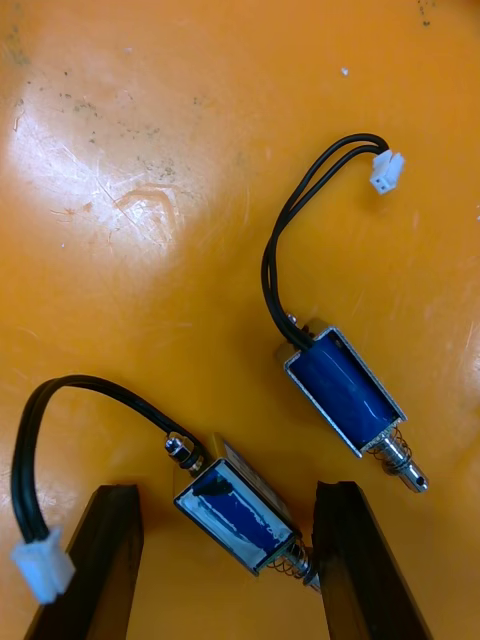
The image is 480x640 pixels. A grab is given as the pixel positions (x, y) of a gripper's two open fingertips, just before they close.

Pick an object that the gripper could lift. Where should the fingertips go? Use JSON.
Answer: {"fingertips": [[259, 411], [379, 315]]}

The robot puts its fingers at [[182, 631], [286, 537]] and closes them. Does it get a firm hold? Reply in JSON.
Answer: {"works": false, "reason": "finger_hits_object"}

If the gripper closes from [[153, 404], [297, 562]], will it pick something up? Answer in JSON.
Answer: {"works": true}

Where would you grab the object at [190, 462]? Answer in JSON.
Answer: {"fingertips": [[174, 532], [283, 433]]}

